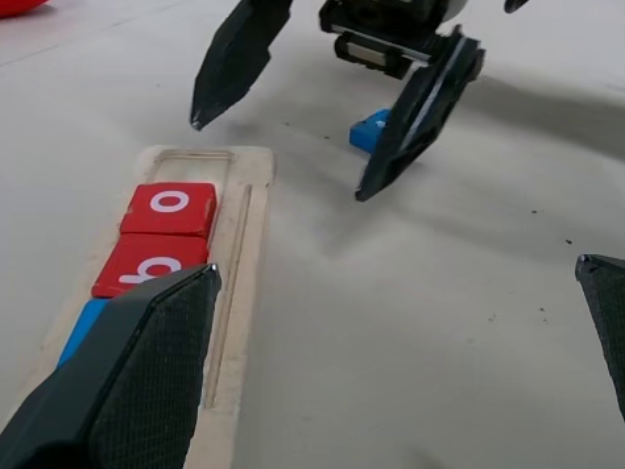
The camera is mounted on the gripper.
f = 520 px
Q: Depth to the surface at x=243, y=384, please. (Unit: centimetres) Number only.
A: 15.6
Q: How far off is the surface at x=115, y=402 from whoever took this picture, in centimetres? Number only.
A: 6.4
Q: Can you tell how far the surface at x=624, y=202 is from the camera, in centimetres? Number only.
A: 23.6
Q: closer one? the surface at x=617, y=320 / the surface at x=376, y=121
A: surface at x=617, y=320
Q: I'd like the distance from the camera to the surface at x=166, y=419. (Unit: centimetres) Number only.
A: 7.7
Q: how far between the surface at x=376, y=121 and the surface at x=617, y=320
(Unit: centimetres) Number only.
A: 19.1
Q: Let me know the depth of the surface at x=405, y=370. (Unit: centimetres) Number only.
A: 16.0
